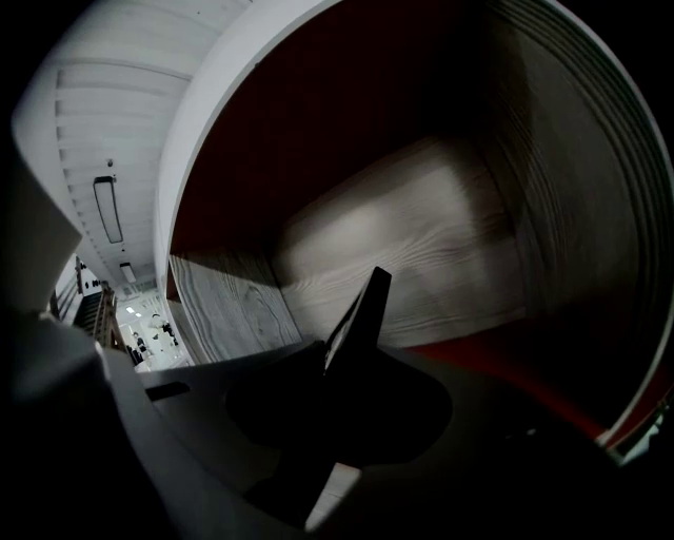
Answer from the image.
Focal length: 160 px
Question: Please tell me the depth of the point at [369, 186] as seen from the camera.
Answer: 146 mm.

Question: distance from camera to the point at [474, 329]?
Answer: 123 mm.

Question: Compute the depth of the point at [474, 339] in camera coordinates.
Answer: 120 mm.

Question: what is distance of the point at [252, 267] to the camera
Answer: 221 mm.

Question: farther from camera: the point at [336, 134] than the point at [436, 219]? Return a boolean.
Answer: False

